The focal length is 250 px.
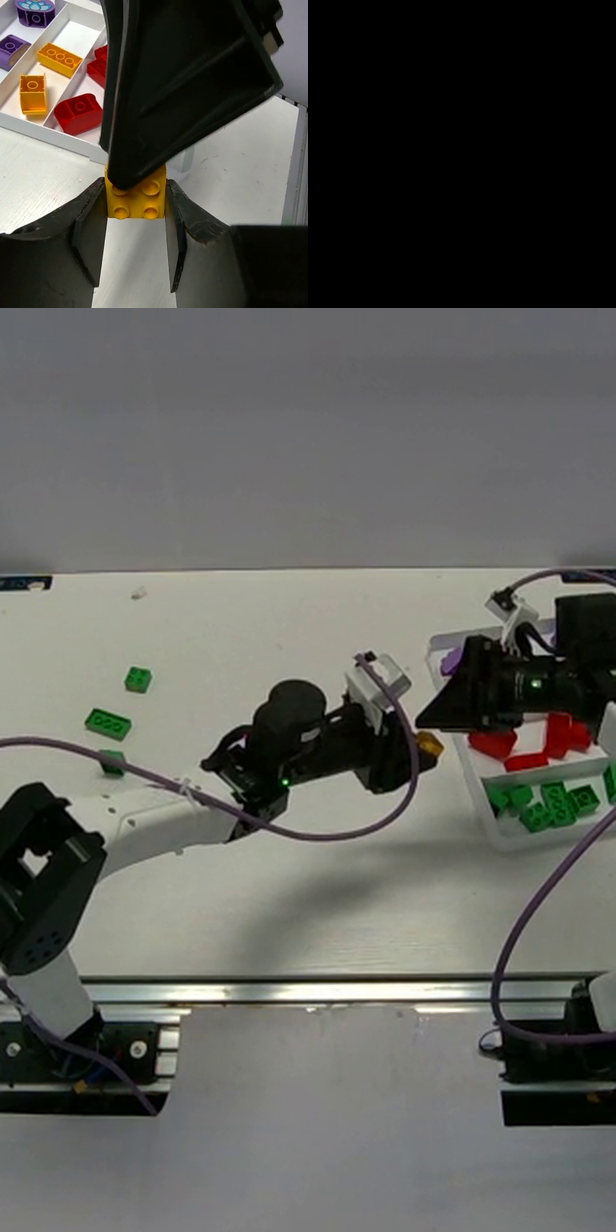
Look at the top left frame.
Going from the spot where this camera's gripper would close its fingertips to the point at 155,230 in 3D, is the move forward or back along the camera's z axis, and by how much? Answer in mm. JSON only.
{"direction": "forward", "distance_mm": 174}

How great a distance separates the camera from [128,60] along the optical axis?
0.093m

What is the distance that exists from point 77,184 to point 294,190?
1.128 ft

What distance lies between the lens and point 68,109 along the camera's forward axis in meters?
0.325

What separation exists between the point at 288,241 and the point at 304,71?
59.3 centimetres

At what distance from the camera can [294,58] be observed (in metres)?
0.506

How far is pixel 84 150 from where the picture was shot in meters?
0.333

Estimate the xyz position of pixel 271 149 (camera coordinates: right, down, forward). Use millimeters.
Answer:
(204, -7, 445)

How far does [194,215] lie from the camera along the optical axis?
0.090m

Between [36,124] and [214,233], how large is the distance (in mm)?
294

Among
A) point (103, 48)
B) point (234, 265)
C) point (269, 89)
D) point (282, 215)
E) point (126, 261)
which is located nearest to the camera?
point (234, 265)

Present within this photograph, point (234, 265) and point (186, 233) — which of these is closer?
point (234, 265)

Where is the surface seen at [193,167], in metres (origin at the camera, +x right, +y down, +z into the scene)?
(0.060, 0.020, 0.386)

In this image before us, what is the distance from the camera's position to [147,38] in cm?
9.4

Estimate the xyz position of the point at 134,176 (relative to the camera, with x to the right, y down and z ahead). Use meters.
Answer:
(-0.009, 0.010, 0.111)

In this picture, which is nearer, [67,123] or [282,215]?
[67,123]

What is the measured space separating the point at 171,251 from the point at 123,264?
0.700 feet

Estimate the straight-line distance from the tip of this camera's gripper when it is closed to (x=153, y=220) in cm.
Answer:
19.3

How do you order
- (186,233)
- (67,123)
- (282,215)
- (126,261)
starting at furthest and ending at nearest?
(282,215) > (67,123) > (126,261) > (186,233)

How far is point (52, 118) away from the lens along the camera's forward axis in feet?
1.114

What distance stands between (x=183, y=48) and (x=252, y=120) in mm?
409

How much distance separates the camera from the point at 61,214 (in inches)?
3.53

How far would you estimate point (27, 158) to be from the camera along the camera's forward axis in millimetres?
325

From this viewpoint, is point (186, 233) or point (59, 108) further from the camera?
point (59, 108)

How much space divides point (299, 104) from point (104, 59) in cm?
43.4

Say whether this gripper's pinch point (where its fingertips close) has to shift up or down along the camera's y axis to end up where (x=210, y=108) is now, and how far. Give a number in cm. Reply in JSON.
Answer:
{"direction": "up", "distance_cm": 3.8}

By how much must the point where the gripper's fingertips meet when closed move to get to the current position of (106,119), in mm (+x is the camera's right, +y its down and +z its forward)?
(-20, -40, 10)
